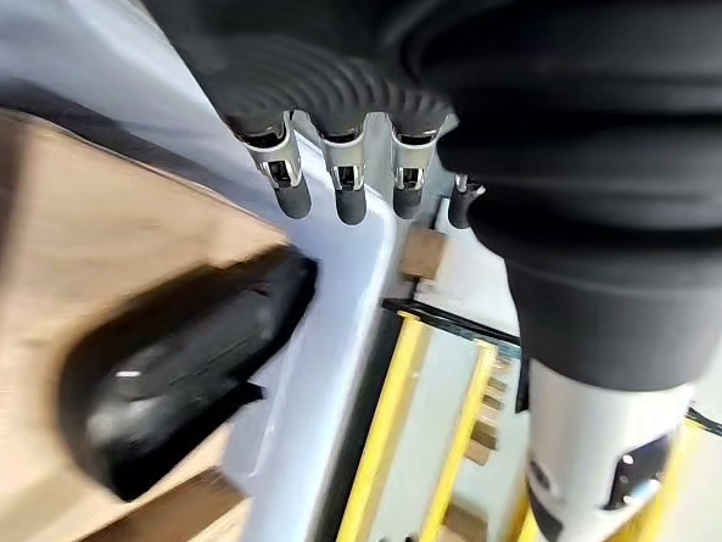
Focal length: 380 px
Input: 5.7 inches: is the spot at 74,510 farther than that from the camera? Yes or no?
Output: Yes.
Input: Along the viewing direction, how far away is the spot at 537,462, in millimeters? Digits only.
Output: 83
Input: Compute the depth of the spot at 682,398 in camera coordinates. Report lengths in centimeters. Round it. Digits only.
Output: 6
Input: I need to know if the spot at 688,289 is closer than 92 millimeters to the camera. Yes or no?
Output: Yes.
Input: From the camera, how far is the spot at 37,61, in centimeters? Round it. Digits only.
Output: 17
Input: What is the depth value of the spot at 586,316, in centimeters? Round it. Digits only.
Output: 6
